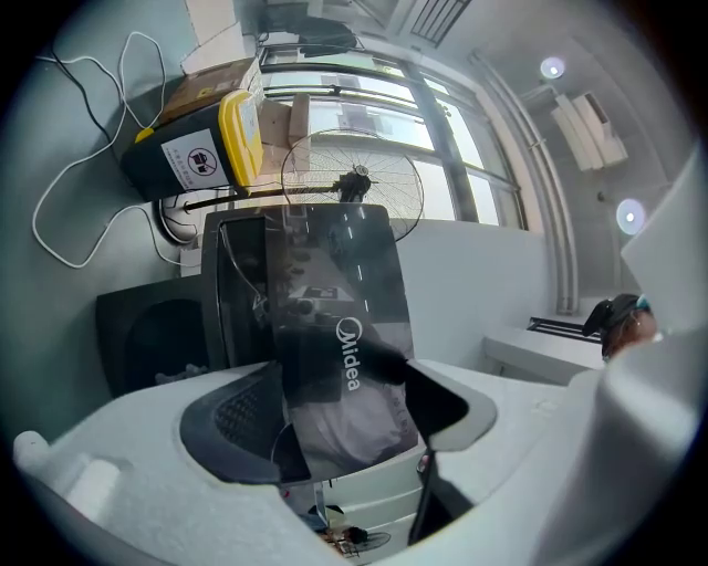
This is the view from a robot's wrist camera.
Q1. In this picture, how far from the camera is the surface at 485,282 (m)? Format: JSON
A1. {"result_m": 1.45}

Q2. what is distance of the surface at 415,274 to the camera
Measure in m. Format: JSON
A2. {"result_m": 1.26}

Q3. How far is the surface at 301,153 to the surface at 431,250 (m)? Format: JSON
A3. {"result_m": 1.25}

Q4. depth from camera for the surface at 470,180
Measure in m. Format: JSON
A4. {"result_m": 2.01}

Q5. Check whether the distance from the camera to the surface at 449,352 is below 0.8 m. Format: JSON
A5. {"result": false}

